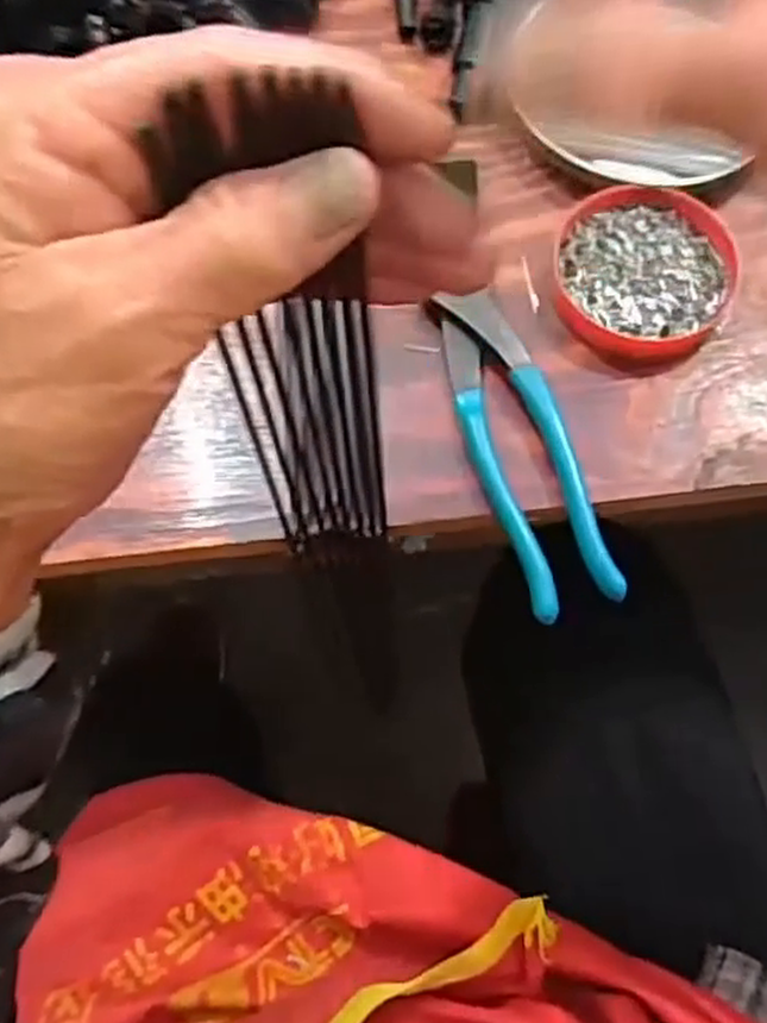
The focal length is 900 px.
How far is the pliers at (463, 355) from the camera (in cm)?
37.1
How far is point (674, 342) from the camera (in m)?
0.386
